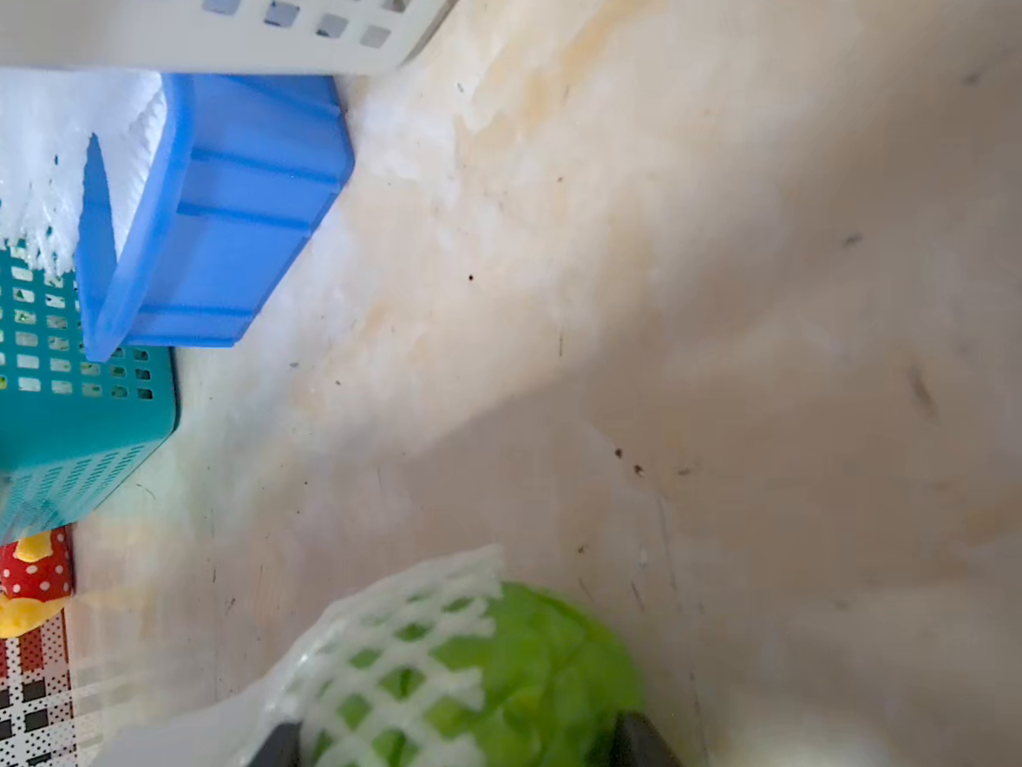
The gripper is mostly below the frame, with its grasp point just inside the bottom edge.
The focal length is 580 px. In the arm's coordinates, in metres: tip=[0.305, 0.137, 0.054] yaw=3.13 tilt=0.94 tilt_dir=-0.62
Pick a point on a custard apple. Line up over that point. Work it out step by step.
Custard apple: at (553, 732)
Going straight down, the gripper lands at: (449, 764)
Error right in the image ≈ 0.019 m
Error up in the image ≈ 0.010 m
Image right, in the arm's axes = (cos(yaw), sin(yaw)) = (cos(3.13), sin(3.13)) = (-1.000, 0.012)
Image up, in the arm's axes = (-sin(yaw), cos(yaw)) = (-0.012, -1.000)
Move = error right × image right + error up × image up = 0.019 × (-1.000, 0.012) + 0.010 × (-0.012, -1.000) = (-0.019, -0.010) m
New position = tip + move = (0.305, 0.137) + (-0.019, -0.010) = (0.286, 0.127) m
Length of the move = √((-0.019)² + (-0.010)²) = 0.021 m
Lined up before the move (within 0.02 m)? 0.021 ≥ 0.02, so no
